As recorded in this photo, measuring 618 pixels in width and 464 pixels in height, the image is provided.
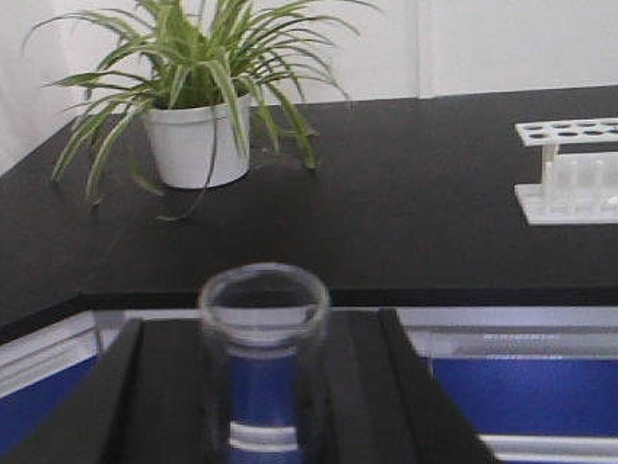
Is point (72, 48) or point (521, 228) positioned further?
point (72, 48)

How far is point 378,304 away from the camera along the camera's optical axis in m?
0.77

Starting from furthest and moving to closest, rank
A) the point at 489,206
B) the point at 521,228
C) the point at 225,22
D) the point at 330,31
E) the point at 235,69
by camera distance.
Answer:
the point at 330,31 > the point at 225,22 > the point at 235,69 > the point at 489,206 > the point at 521,228

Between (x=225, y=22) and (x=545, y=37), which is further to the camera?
(x=545, y=37)

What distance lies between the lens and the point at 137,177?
1046mm

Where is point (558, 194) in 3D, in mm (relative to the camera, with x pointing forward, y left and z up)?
(897, -303, 46)

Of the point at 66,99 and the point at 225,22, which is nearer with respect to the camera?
the point at 225,22

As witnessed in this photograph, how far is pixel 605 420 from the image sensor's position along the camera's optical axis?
2.773 ft

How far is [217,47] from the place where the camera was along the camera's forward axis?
96.9 cm

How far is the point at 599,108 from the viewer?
49.64 inches

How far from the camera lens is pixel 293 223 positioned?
0.92 m

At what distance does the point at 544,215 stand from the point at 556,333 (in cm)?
15.9

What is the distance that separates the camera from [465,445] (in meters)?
0.09

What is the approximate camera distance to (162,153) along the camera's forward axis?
3.404ft

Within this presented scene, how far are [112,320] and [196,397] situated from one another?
2.519ft

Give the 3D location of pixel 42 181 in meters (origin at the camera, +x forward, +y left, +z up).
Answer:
(1.134, 0.430, 0.081)

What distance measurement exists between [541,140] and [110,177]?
2.118 ft

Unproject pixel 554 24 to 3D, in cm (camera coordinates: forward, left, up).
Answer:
(134.2, -45.3, 38.5)

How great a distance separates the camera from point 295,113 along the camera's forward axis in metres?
1.15

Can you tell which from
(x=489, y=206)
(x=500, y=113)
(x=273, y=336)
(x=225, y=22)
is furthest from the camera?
(x=500, y=113)

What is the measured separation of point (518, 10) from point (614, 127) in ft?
1.75

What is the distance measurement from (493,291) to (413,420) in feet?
2.25

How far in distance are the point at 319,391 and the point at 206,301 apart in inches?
0.89
